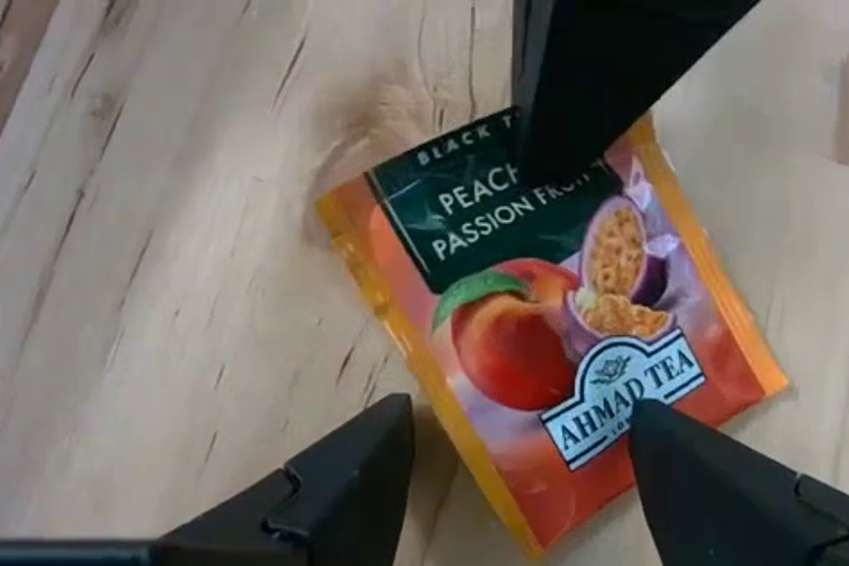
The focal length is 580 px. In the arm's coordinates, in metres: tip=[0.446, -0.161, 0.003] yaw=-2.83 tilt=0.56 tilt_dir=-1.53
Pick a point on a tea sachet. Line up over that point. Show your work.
Tea sachet: at (556, 332)
Where the gripper would land: (532, 428)
Offset right in the image ≈ 0.001 m
Offset up in the image ≈ 0.016 m
Image right, in the arm's axes = (cos(yaw), sin(yaw)) = (cos(-2.83), sin(-2.83)) = (-0.952, -0.307)
Image up, in the arm's axes = (-sin(yaw), cos(yaw)) = (0.307, -0.952)
Move = offset right · image right + offset up · image up = 0.001 · (-0.952, -0.307) + 0.016 · (0.307, -0.952) = (0.004, -0.016) m
New position = tip + move = (0.446, -0.161) + (0.004, -0.016) = (0.450, -0.177) m
Distance to move = √(0.004² + (-0.016)²) = 0.016 m
Lined up to begin with (within 0.02 m)? 0.016 < 0.02, so yes
